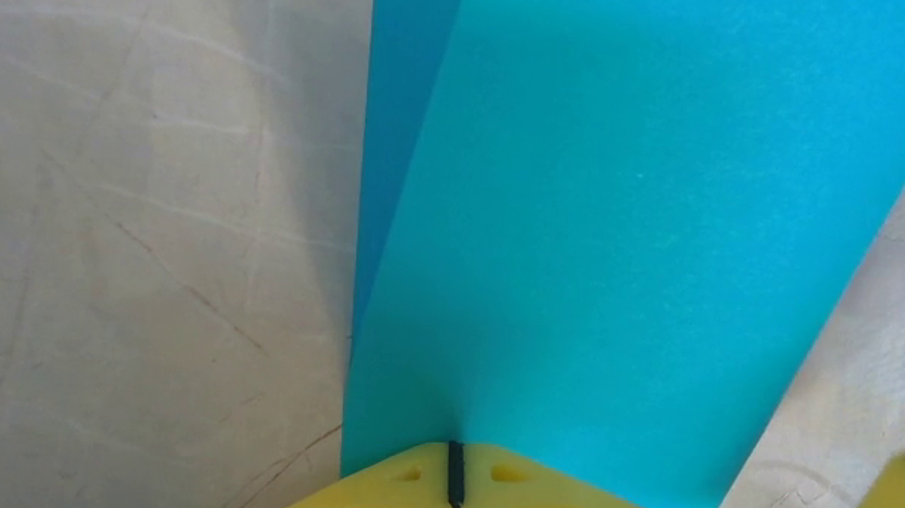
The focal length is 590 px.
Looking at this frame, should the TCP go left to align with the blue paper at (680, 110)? Nope.
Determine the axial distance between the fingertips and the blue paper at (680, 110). The forward distance from the fingertips along the gripper's pointing direction to the blue paper at (680, 110) is 1.9 cm.
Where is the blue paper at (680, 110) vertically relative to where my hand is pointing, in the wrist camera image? The up/down move of the end effector in its own frame that lines it up with the blue paper at (680, 110) is 5.4 cm up.
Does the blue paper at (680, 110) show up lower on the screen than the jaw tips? Nope.
